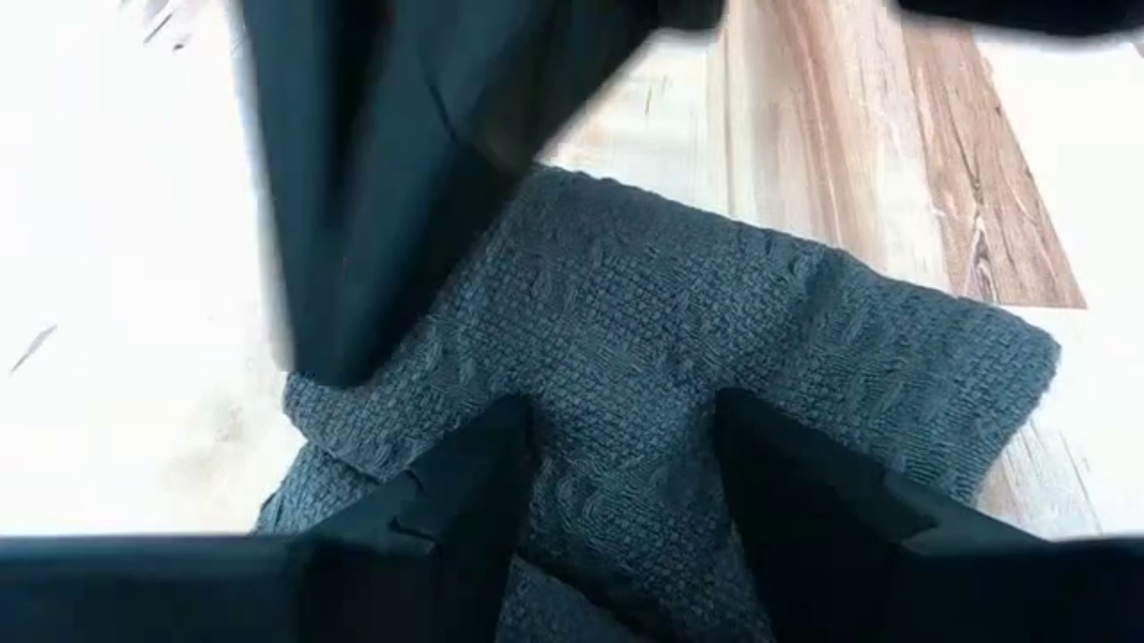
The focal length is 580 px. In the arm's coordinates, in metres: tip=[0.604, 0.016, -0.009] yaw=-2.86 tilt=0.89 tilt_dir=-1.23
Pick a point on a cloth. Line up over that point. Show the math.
Cloth: pixel (717, 340)
Spot straight below the gripper: (630, 428)
Offset right in the picture ~ 0.015 m
Offset up in the picture ~ 0.010 m
Picture right, in the arm's axes = (cos(yaw), sin(yaw)) = (cos(-2.86), sin(-2.86)) = (-0.961, -0.278)
Picture up, in the arm's axes = (-sin(yaw), cos(yaw)) = (0.278, -0.961)
Move = offset right * picture right + offset up * picture up = 0.015 * (-0.961, -0.278) + 0.010 * (0.278, -0.961) = (-0.012, -0.014) m
Target = tip + move = (0.604, 0.016) + (-0.012, -0.014) = (0.592, 0.002) m
Length of the move = sqrt((-0.012)**2 + (-0.014)**2) = 0.018 m
Lined up before moving (within 0.02 m)? 0.018 < 0.02, so yes
